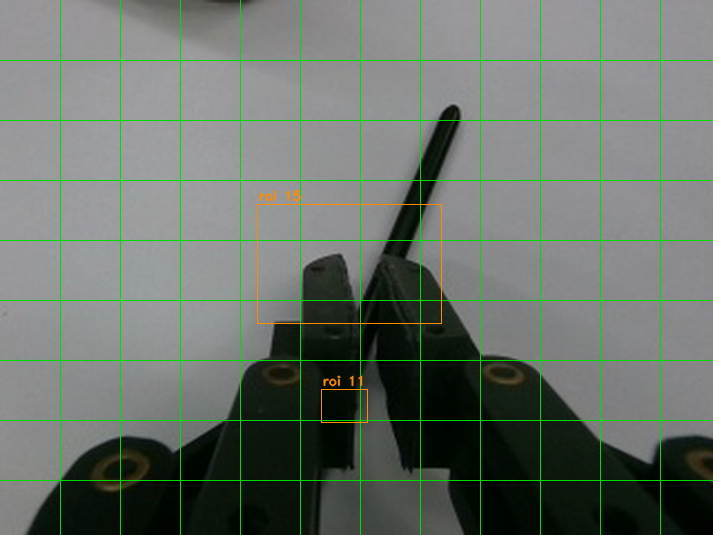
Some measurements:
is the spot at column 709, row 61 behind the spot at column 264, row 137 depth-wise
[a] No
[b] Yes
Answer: b
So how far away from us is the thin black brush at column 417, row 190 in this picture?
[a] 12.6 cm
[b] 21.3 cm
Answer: a
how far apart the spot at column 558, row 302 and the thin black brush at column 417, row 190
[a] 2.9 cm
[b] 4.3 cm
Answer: b
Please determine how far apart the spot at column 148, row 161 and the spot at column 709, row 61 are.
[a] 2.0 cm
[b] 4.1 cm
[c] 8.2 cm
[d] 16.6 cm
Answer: d
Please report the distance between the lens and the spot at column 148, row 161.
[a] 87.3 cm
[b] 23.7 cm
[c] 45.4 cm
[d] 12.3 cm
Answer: d
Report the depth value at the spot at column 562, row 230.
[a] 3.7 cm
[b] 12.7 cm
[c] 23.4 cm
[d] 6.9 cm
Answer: b
